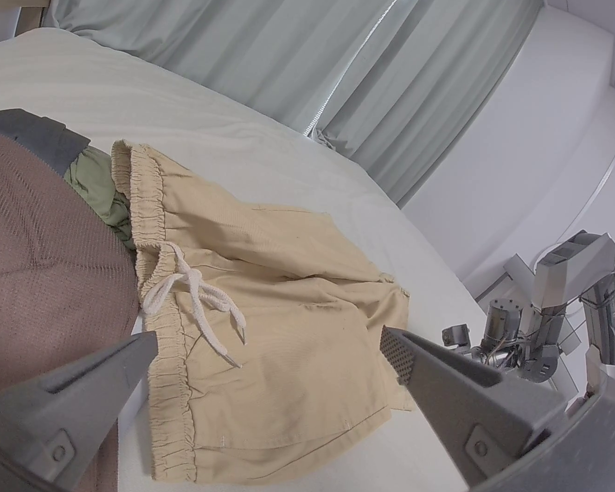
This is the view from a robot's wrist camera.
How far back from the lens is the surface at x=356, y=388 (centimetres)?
26.5 centimetres
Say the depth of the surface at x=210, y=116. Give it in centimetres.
60.8 centimetres
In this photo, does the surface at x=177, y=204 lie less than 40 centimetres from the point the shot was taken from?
yes
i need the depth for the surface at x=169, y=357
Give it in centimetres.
15.4 centimetres
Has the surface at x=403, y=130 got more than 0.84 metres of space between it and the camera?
yes
